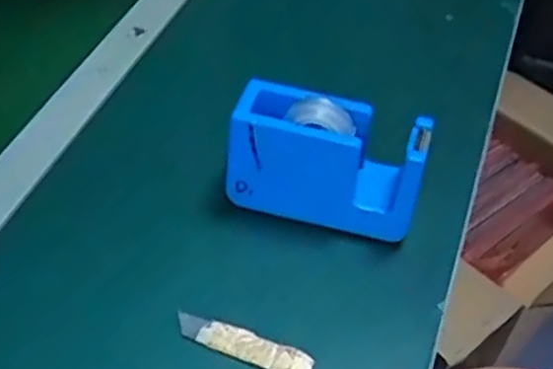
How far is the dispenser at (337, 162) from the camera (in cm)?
51.2
